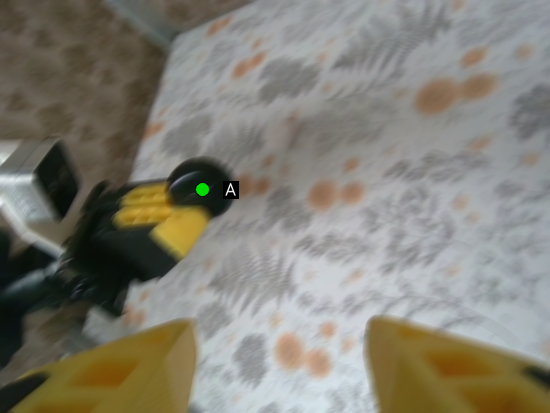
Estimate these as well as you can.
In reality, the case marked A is 4.7 cm wide.
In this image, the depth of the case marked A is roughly 23.3 cm.
